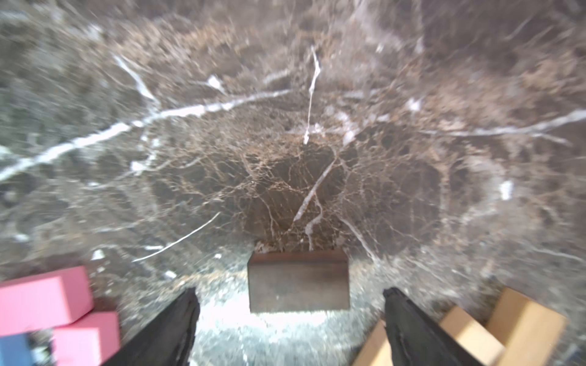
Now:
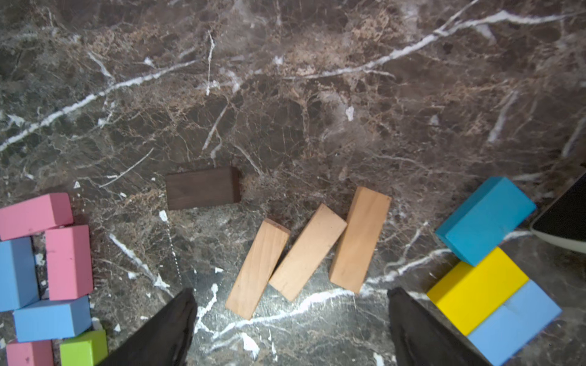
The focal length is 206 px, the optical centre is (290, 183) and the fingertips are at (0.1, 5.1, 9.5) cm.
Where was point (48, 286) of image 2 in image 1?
out of view
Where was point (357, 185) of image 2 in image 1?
[505, 285]
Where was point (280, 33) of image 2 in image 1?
[420, 65]
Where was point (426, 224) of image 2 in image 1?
out of view
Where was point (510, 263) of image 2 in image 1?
out of view
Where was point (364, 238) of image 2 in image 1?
out of view
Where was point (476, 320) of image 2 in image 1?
out of view
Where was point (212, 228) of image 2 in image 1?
[302, 328]
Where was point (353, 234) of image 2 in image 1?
[512, 361]
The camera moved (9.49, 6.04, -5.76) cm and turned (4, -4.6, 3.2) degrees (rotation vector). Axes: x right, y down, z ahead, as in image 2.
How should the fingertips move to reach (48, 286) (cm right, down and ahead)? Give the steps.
Match in image 1: out of view, so can't triangulate
Depth by eye ≈ 18.7 cm
Right of the camera ≈ -22.1 cm
Down from the camera ≈ 8.8 cm
Offset = (right, down, depth) − fingertips = (-22.1, 8.8, 18.7) − (0.1, 5.1, 9.5) = (-22.2, 3.7, 9.2) cm
Between the fingers? no
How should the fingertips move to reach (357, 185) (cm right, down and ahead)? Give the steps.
Match in image 1: (505, 285)
Lens distortion: small
Corrected for the turn = (505, 285) rotated by (-4, 4.6, -3.2) degrees = (559, 300)
Parallax in x = 559 − 357 = 202 px
Pixels from centre = 559 − 290 = 269 px
Depth = (focal length × move right − pixels from centre × move ahead) / parallax = (206 × 9.49 − 269 × (-5.76)) / 202 = (1954.94 − (-1549.44)) / 202 = 3504.38 / 202 = 17.3 cm
Right of the camera = (x − centre x) × depth / focal length = (357 − 290) × 17.3 / 206 = 5.6 cm
Down from the camera = (y − centre y) × depth / focal length = (185 − 183) × 17.3 / 206 = 0.2 cm
Offset = (right, down, depth) − fingertips = (5.6, 0.2, 17.3) − (0.1, 5.1, 9.5) = (5.5, -4.9, 7.8) cm
Between the fingers? no
